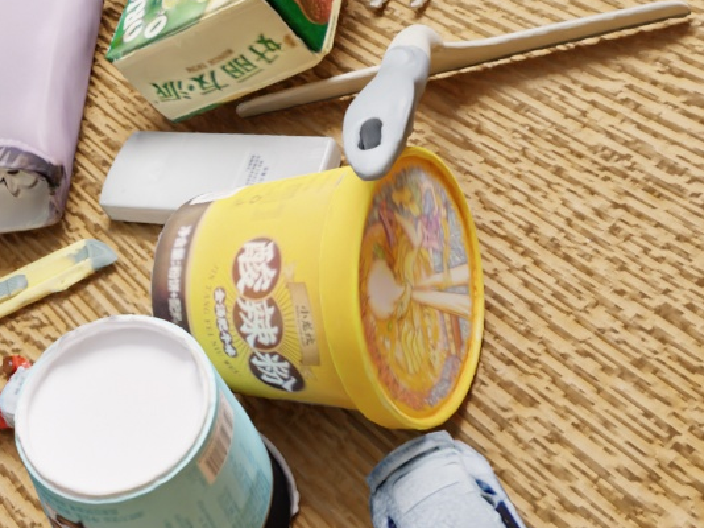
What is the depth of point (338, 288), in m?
0.482
